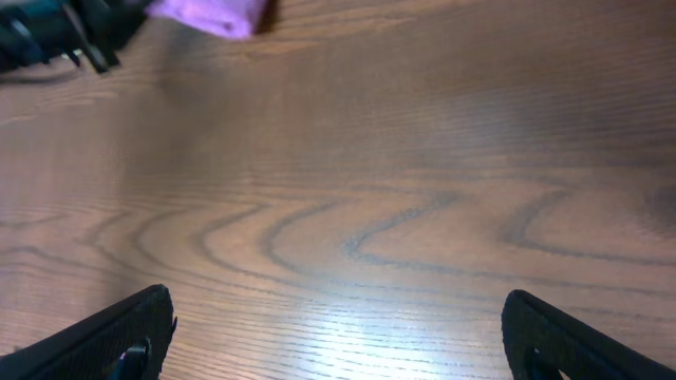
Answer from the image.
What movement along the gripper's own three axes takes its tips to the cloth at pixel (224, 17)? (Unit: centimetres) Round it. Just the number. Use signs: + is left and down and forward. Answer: (+13, -9, +37)
